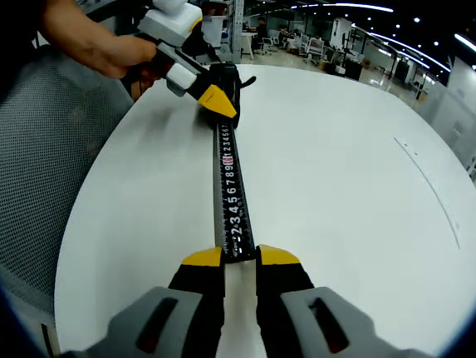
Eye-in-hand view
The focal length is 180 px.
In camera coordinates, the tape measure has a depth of 12 centimetres.
